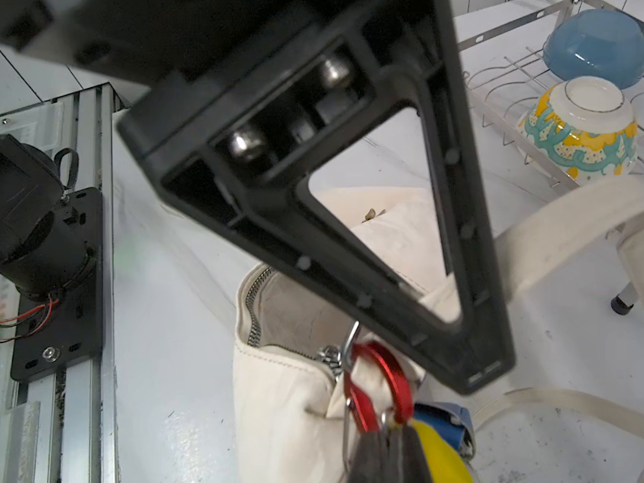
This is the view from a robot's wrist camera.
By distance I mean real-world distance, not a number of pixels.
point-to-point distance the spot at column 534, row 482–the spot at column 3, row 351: 18.4 in.
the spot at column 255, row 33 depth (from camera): 2.7 in.
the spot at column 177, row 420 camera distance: 14.3 in.
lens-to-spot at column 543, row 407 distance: 12.1 in.
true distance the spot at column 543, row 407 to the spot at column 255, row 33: 13.5 in.
